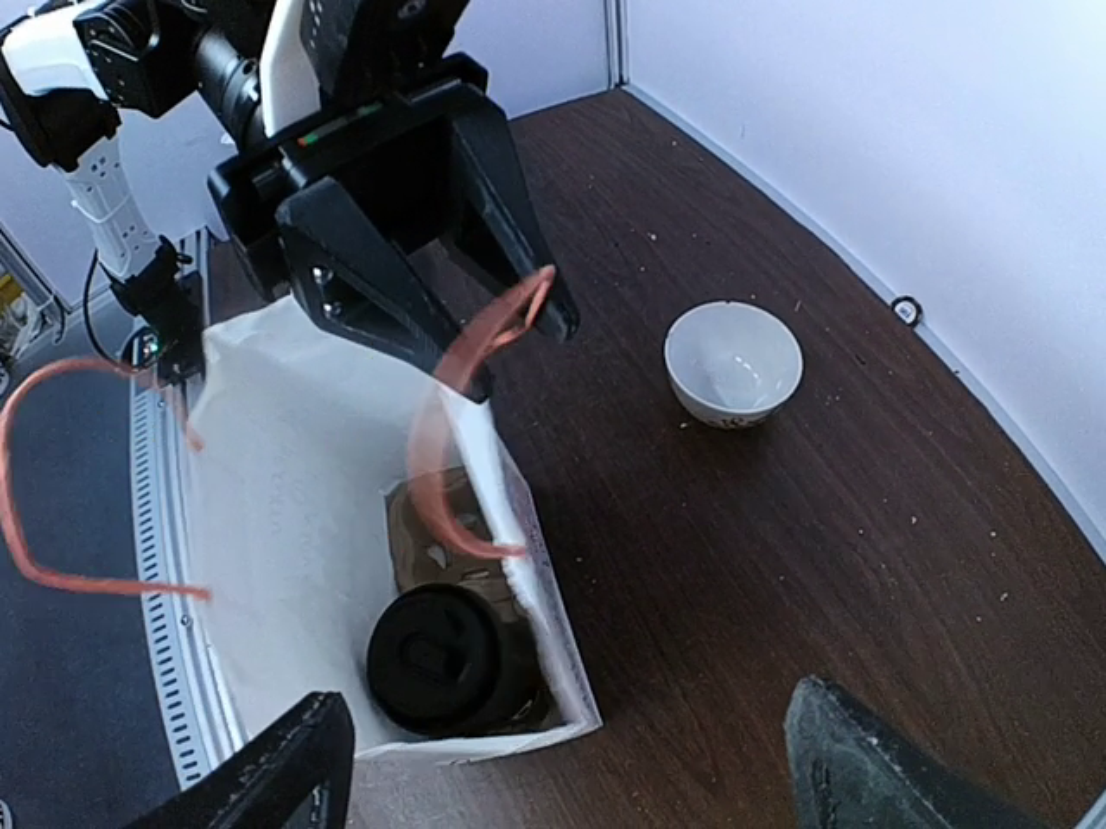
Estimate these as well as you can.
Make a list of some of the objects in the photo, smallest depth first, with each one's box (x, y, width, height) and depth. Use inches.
1. black lidded jar: [366, 584, 177, 155], 11.5 in
2. white bowl: [664, 302, 140, 126], 20.4 in

